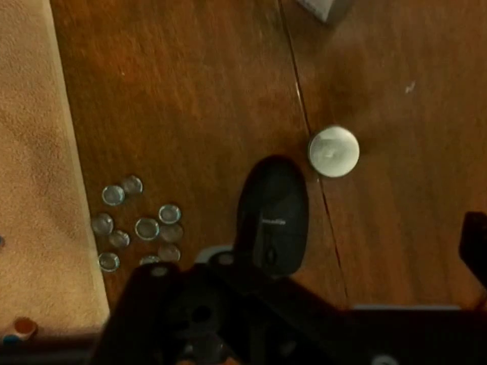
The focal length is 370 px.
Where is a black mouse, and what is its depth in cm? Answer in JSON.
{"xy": [279, 203], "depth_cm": 30.1}
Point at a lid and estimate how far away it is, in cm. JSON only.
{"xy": [334, 151], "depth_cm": 31.0}
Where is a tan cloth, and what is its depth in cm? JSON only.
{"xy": [12, 127], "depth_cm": 31.9}
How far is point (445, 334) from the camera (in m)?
0.09
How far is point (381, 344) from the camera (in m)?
0.07
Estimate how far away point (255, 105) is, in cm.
31.6
